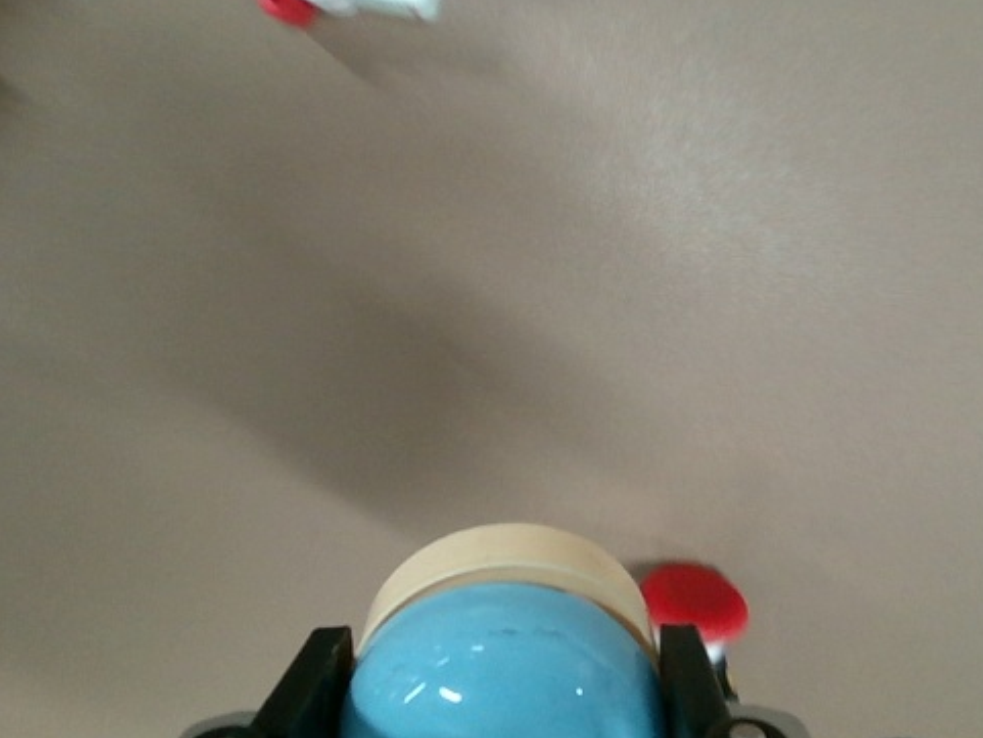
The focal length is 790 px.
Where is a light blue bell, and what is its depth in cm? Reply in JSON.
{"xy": [503, 724], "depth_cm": 12.2}
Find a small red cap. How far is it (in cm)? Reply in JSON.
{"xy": [695, 597], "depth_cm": 27.0}
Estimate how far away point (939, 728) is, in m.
0.31
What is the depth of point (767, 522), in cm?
28.0
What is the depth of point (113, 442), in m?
0.26
